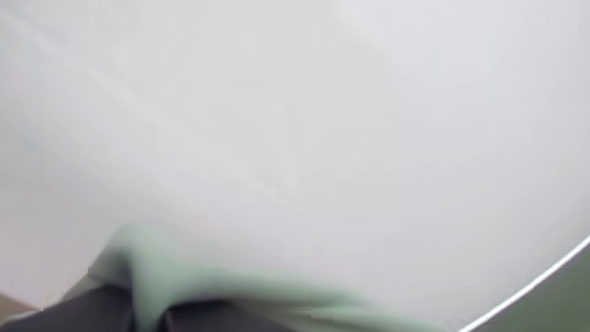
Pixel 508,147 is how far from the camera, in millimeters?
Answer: 728 millimeters
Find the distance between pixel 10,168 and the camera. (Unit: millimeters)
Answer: 496 millimeters
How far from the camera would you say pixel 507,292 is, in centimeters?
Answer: 107.6 centimeters
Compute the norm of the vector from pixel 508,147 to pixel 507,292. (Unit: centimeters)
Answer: 51.0 centimeters
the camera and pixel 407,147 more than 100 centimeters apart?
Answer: no
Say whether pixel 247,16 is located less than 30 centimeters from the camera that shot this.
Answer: no
